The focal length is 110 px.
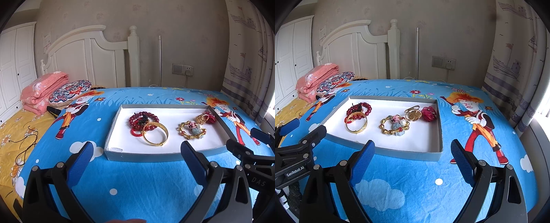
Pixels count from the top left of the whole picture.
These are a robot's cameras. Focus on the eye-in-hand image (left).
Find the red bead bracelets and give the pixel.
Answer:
[137, 120]

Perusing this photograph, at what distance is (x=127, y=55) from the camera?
76.1 centimetres

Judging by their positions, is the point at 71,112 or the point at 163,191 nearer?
the point at 163,191

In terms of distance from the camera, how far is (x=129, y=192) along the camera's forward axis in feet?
0.442

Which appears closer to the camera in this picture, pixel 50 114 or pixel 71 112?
pixel 71 112

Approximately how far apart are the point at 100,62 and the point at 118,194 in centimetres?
96.2

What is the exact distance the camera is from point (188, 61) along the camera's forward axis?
0.696m

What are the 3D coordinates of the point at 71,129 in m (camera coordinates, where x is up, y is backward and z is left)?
(-0.049, -0.268, 0.193)

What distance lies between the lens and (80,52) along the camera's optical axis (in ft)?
2.686

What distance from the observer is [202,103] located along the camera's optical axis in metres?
0.379

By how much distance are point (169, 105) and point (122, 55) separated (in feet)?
2.197

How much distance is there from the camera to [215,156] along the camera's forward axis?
17.2 centimetres

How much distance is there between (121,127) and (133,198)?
17.1 cm

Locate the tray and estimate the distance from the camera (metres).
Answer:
(155, 157), 0.170 metres

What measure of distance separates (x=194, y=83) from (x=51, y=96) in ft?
3.716

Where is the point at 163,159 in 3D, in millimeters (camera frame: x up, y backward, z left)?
(-83, -174, -48)

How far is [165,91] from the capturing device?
474 mm

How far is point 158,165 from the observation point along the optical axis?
0.177m

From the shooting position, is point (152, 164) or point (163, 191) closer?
point (163, 191)
